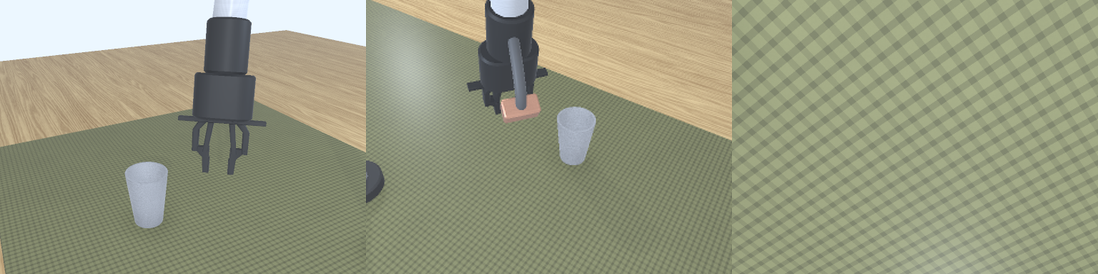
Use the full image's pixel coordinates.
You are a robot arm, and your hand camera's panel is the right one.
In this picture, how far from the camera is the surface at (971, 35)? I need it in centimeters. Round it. Depth: 20 centimeters.
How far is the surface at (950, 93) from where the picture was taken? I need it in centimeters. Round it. The camera is 22 centimeters from the surface at (950, 93).
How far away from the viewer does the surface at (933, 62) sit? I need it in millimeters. 211 millimeters from the camera.
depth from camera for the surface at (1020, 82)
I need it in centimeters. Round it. Roughly 22 centimeters.
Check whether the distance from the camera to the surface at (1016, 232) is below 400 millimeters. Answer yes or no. yes
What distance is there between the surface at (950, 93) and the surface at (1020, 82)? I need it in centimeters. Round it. Straight line: 3 centimeters.
